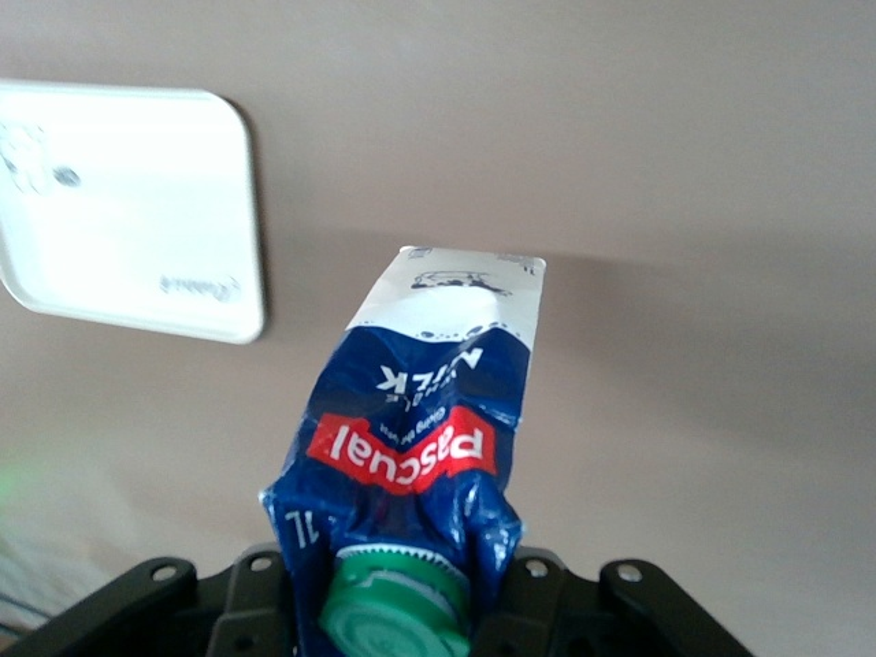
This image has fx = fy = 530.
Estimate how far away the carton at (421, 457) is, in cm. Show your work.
Actual size ≈ 5.3 cm
Edge pixels: (292, 446), (512, 465)
Size in the image = √((512 − 292)² + (465 − 446)²) = 221 px
Distance from the camera = focal length × actual size ÷ size in the image = 530 × 5.3 ÷ 221 = 12.7 cm
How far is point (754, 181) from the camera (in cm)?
35.7
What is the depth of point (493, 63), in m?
0.370
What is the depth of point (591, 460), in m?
0.469
